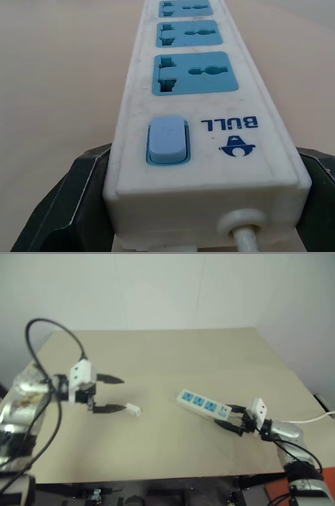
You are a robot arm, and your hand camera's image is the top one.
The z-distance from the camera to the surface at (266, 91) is 9.4 cm.
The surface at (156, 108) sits 9.1 cm from the camera.
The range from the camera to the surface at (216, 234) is 7.7 cm.
